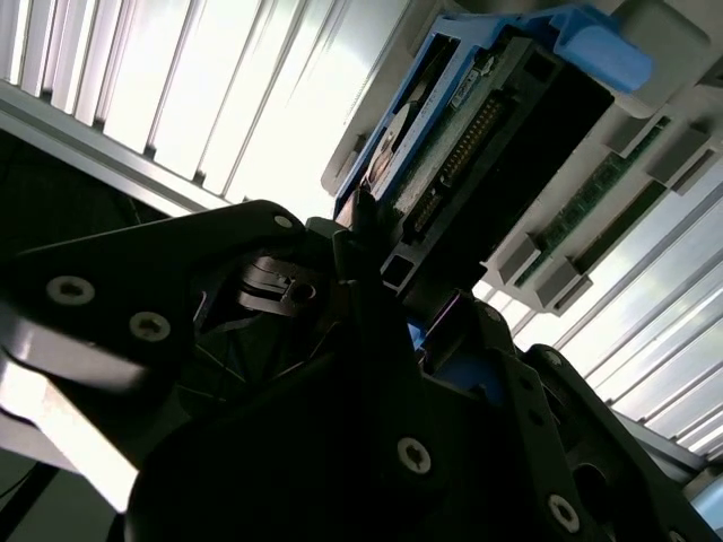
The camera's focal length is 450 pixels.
If you measured from the camera, would the surface at (673, 53) or the disk seen at (486, 123) be closer? disk seen at (486, 123)
Is the surface at (78, 436) more remote from the camera than the surface at (496, 325)? No
More than 8.3 inches between the camera and the surface at (654, 334)? Yes
Estimate depth: the surface at (305, 121). Give it in inches. 12.2
